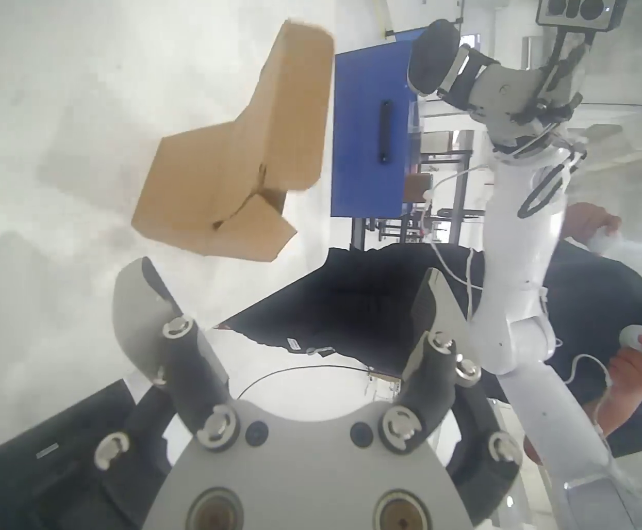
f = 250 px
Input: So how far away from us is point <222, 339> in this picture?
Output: 130.9cm.
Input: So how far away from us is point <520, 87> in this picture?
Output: 20.2cm.
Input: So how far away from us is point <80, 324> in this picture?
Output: 15.3cm.
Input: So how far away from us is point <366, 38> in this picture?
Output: 284.5cm.
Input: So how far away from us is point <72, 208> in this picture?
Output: 14.3cm.
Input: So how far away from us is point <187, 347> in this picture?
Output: 7.8cm.
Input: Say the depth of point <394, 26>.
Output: 346.8cm.
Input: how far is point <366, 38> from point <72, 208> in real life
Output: 388.0cm.
